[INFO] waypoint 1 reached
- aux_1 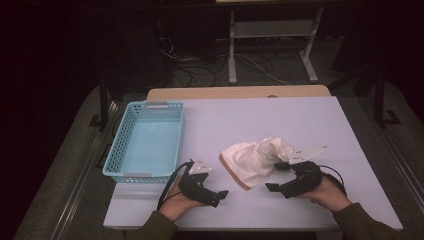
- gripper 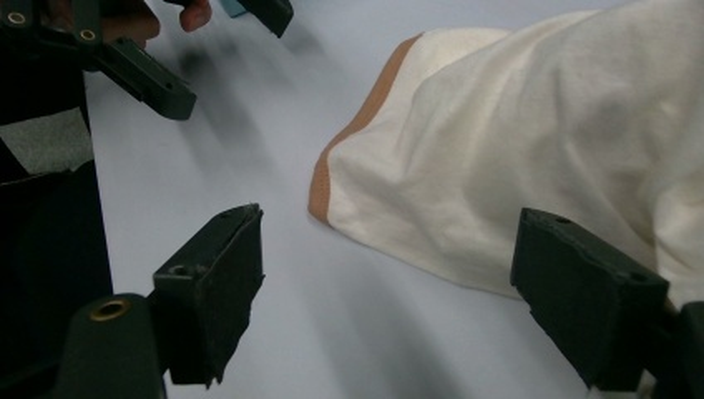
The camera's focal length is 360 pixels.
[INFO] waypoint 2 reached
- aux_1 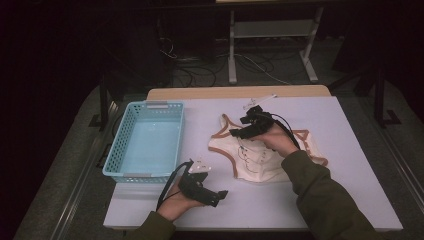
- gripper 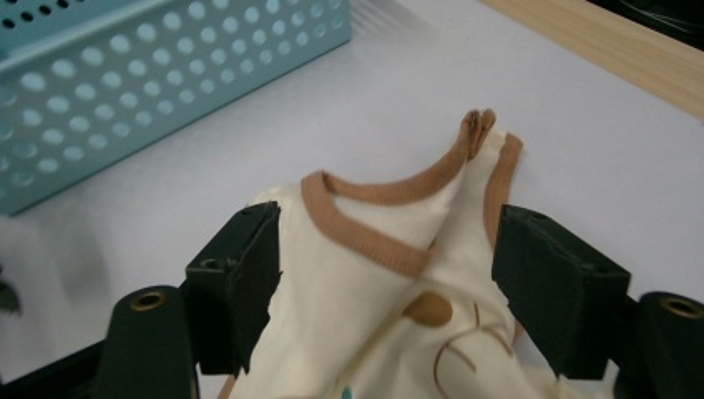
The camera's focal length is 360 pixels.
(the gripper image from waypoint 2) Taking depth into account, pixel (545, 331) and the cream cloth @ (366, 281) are 9.6 cm apart.
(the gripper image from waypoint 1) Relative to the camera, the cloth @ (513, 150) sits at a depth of 12.4 cm.
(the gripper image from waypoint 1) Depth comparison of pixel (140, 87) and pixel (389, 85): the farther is pixel (389, 85).
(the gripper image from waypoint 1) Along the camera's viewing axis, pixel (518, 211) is 13.1 cm out.
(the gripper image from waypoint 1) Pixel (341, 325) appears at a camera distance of 15.6 cm.
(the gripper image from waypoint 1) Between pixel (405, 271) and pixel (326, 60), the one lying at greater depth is pixel (326, 60).
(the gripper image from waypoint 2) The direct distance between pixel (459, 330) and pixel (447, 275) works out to 2.6 cm.
